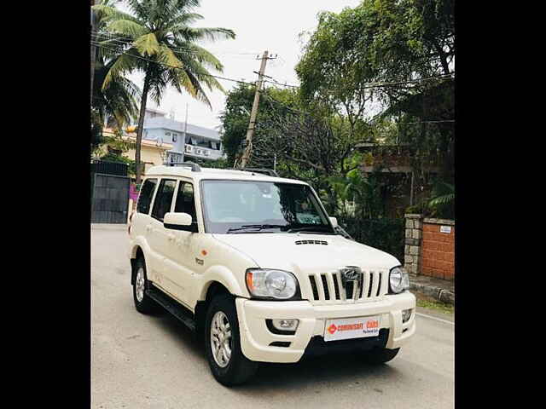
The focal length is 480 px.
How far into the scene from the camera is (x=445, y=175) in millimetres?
10867

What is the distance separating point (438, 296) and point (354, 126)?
636 cm

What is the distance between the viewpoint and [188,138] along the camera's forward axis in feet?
200

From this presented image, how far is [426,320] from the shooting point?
7.25m

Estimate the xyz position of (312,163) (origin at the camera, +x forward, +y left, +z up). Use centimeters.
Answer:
(1509, -124, 129)

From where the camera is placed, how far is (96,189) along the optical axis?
2269 centimetres

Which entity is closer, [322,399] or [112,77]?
[322,399]

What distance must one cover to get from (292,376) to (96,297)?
13.0ft

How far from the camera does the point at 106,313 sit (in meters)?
6.33

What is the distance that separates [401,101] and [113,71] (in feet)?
49.3

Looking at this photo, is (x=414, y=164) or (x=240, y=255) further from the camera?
(x=414, y=164)

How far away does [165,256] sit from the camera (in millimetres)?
5637

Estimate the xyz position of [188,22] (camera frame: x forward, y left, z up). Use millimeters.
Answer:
(23109, 4018, 8709)

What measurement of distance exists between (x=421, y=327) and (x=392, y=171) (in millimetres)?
7946

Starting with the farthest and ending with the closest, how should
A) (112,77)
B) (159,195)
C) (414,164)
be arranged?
(112,77) > (414,164) > (159,195)

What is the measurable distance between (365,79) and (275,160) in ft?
22.5

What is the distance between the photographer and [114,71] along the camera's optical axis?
71.8 feet

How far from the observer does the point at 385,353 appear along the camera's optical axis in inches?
183

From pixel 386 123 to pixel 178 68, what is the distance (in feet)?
41.0

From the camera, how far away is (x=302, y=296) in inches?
151

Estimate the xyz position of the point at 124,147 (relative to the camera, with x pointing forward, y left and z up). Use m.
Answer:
(32.16, 9.85, 3.77)

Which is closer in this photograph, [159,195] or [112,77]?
[159,195]

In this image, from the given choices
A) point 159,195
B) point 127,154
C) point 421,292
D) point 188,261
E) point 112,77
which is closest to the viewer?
point 188,261
